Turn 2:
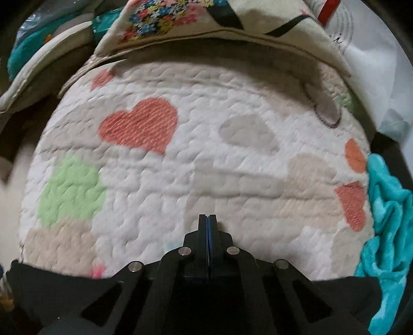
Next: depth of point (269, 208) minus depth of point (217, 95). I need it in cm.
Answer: -3.9
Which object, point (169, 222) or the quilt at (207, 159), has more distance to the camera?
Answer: quilt at (207, 159)
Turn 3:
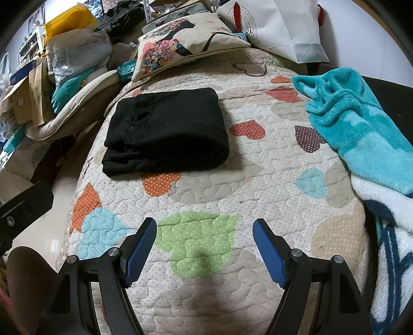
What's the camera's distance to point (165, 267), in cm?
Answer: 14.5
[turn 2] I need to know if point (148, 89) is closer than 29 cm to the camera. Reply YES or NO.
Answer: YES
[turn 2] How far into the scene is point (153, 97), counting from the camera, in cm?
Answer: 17.3
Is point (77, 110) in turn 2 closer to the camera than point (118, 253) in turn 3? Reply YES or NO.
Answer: NO
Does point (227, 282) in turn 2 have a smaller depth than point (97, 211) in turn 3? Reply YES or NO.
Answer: YES
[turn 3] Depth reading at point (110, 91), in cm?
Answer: 46.7
